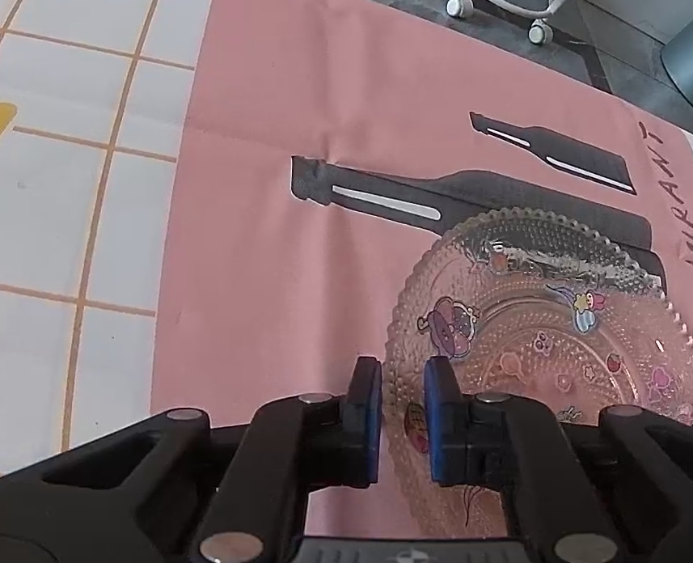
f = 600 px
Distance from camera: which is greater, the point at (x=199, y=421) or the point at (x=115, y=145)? point at (x=115, y=145)
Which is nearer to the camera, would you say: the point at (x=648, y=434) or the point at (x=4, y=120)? point at (x=648, y=434)
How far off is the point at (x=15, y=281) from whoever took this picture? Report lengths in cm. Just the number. 14.2
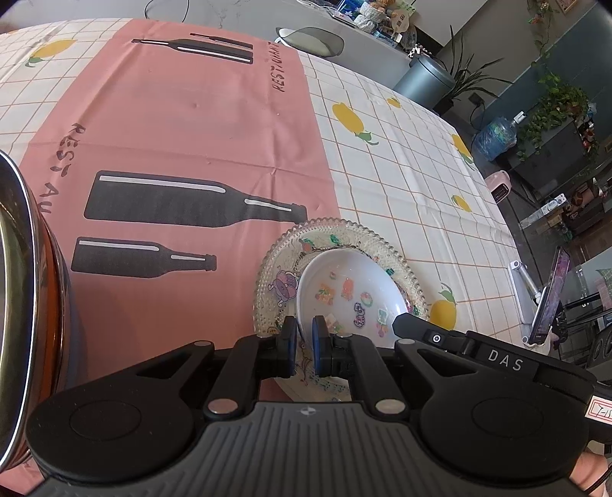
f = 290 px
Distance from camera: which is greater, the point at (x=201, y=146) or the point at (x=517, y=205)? point at (x=517, y=205)
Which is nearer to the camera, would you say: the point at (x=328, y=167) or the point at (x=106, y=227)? point at (x=106, y=227)
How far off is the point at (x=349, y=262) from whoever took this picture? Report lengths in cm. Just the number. 20.2
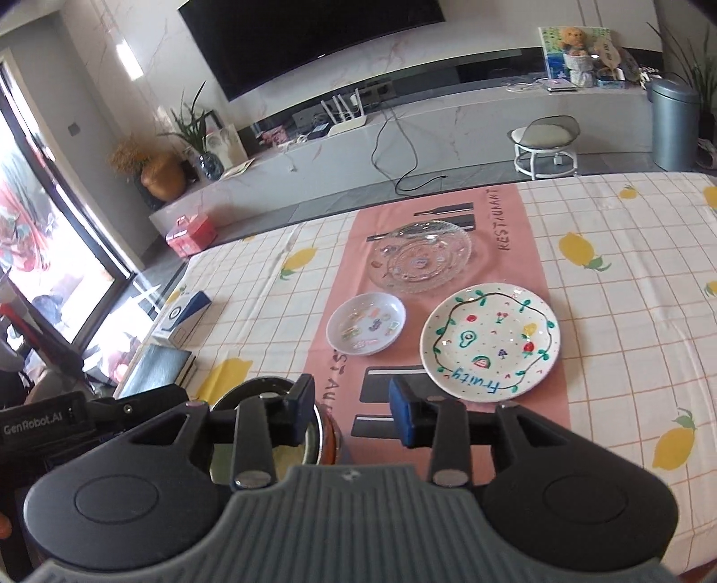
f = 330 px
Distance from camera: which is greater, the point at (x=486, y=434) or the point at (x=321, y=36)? point at (x=321, y=36)
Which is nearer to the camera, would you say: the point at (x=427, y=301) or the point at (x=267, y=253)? point at (x=427, y=301)
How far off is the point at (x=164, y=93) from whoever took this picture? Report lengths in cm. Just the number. 159.3
